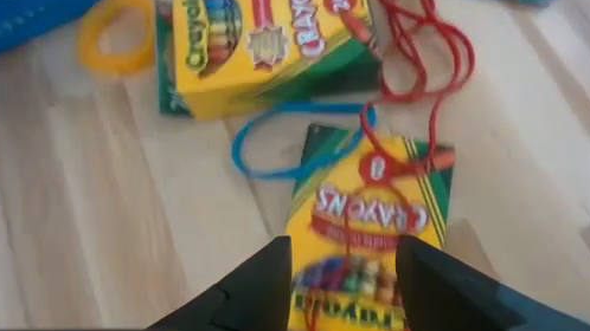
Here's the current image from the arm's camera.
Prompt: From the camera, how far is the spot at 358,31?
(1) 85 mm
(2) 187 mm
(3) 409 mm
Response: (2) 187 mm

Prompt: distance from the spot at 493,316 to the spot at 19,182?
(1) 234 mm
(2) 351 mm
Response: (1) 234 mm

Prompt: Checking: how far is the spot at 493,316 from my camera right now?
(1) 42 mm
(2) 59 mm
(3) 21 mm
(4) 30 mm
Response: (2) 59 mm

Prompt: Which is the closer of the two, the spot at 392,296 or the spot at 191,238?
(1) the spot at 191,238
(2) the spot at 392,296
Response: (2) the spot at 392,296

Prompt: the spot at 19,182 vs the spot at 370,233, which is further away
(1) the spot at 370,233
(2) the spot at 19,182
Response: (2) the spot at 19,182

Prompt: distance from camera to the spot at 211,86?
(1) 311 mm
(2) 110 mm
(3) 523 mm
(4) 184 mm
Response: (4) 184 mm

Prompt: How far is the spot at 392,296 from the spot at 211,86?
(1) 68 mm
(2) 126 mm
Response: (2) 126 mm

